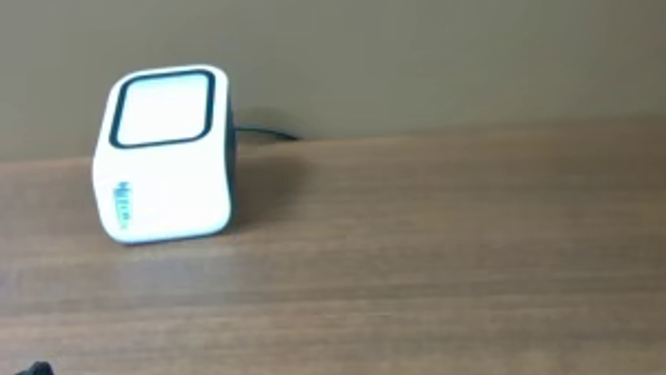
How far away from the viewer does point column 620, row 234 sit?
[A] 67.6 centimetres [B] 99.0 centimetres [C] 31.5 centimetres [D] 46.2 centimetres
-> [D]
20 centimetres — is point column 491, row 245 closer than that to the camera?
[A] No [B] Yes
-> [A]
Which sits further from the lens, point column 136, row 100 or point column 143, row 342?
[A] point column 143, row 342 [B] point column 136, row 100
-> [B]
